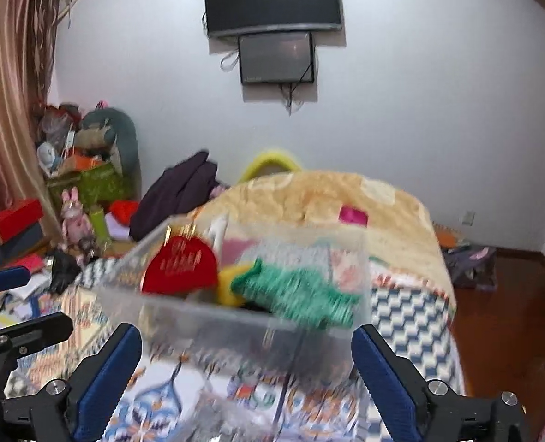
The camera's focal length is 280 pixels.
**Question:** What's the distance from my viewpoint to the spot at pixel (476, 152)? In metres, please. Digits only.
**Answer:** 1.39

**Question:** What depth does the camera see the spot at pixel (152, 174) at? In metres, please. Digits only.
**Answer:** 1.84

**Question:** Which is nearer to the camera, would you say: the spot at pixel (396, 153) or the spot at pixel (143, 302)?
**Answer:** spot at pixel (143, 302)

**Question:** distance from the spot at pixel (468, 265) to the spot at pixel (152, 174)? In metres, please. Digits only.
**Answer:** 2.02

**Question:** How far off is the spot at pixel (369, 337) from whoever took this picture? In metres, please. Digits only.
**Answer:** 0.10

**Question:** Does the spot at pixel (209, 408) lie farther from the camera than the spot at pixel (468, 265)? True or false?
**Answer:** False.

